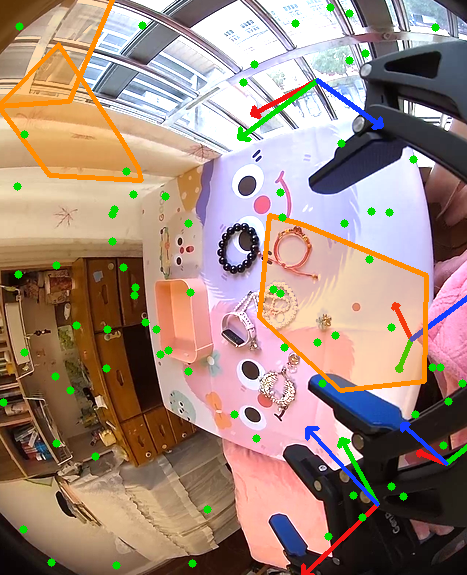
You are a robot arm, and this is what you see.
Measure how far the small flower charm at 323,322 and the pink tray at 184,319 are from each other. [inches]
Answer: 12.6 in
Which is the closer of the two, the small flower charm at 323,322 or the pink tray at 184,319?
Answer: The small flower charm
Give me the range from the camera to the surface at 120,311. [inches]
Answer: 39.1 in
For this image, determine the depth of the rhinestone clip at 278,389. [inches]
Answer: 15.1 in
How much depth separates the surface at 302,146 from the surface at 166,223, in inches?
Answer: 8.8 in
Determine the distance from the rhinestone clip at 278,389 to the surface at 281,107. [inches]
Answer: 24.5 in
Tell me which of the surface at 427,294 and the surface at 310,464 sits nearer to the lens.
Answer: The surface at 310,464
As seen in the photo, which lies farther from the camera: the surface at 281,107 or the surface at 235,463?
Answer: The surface at 235,463
